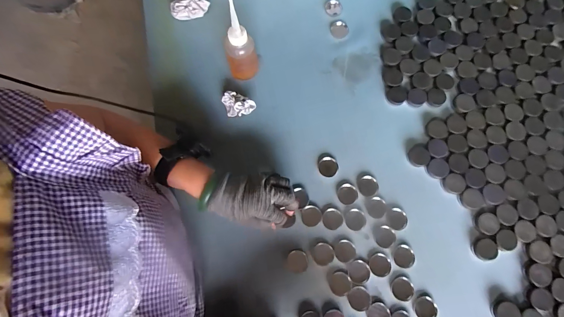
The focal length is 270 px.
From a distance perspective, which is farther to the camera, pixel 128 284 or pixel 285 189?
pixel 285 189

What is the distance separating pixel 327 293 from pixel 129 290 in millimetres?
292

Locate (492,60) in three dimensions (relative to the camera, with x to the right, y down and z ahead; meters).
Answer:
(0.389, -0.181, 0.504)

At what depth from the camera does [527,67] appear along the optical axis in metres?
0.50

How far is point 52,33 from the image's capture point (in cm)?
135.8

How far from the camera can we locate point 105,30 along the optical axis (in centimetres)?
128.3

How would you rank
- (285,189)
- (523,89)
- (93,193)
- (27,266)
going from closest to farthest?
(27,266)
(93,193)
(285,189)
(523,89)

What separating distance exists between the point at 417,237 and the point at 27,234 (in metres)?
0.47

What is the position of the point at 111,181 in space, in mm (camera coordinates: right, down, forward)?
(-170, 23, 273)

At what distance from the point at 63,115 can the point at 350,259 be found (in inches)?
15.93

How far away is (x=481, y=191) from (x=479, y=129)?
0.360 ft

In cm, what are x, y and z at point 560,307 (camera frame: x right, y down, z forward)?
(41.3, 22.1, 40.6)

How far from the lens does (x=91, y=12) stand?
1.37m

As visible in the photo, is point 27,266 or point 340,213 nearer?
point 27,266

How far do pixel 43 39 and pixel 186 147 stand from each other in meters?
1.53

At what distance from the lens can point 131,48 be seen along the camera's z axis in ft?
3.98

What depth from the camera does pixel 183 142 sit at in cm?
41.9

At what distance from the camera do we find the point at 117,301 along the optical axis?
22.7 centimetres

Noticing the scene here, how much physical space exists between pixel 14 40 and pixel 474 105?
6.521 ft

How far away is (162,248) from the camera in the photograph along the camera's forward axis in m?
0.28

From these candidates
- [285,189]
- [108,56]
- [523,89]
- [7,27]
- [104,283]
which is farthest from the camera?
[7,27]

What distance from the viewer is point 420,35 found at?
1.706ft

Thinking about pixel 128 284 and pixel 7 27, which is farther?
pixel 7 27
